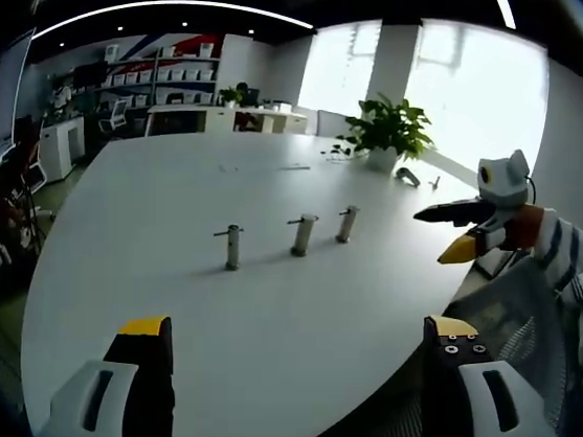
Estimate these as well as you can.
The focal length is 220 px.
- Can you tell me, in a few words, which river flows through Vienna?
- The Danube
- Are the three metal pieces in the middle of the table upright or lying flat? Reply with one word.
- Upright
- Please compute the straight-line distance between point (367, 309) and the plant at (387, 130).
- Approx. 0.816 meters
- Point (382, 248) is how far from the camera?
- Approx. 0.389 meters
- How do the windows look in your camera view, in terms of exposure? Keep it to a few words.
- Very bright and overexposed
- Compared with point (381, 99), is the plant at (387, 130) closer to the camera? True or false?
- True
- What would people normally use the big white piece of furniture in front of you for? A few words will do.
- Working at or putting things on
